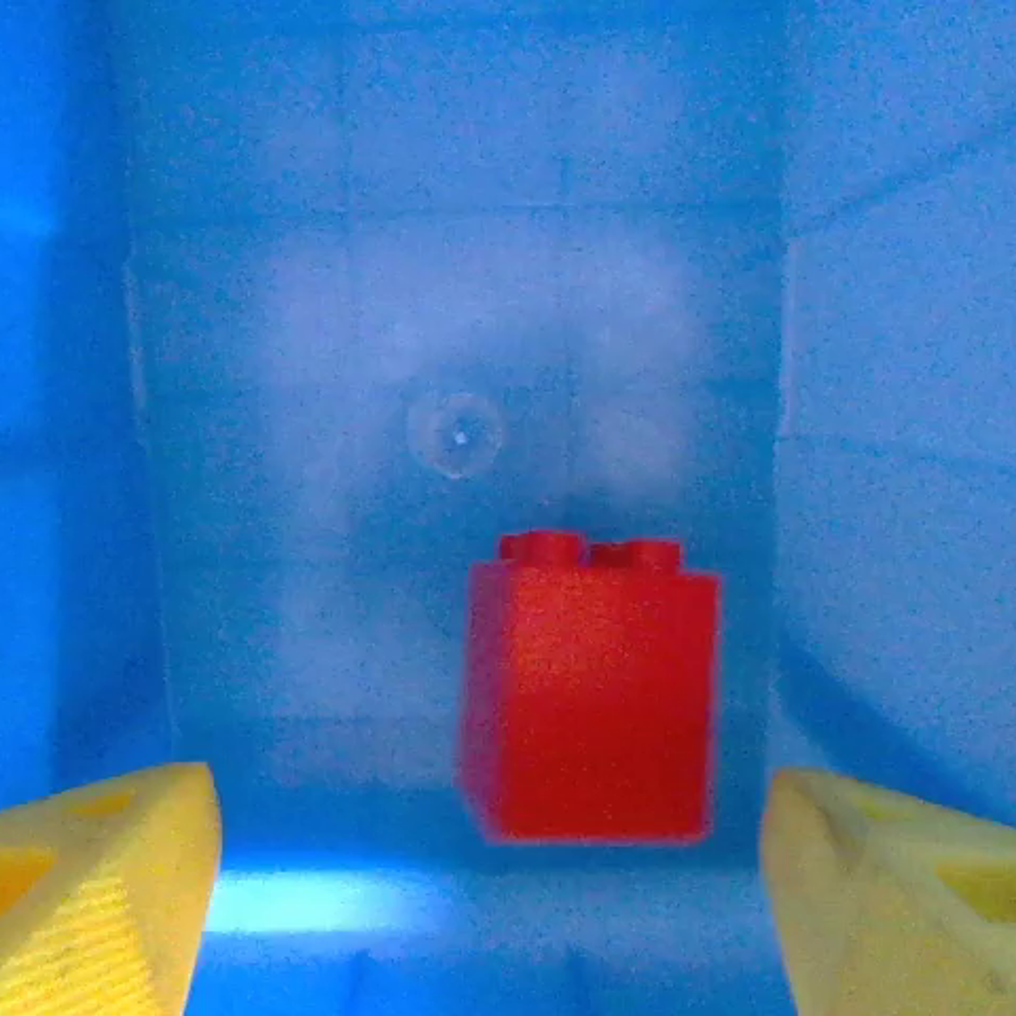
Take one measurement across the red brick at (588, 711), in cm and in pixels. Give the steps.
Physical span ≈ 4.7 cm
Endpoints: (581, 843), (598, 543)
Apparent span = √((598 - 581)² + (843 - 543)²) = 300 px
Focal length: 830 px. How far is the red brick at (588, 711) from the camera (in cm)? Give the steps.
Distance from the camera = focal length × physical span / apparent span = 830 × 4.7 / 300 = 13.0 cm
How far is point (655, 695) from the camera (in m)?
0.129
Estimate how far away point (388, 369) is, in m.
0.161
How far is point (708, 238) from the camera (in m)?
0.153
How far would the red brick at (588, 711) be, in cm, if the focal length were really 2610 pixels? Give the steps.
Distance from the camera = focal length × physical span / apparent span = 2610 × 4.7 / 300 = 40.9 cm
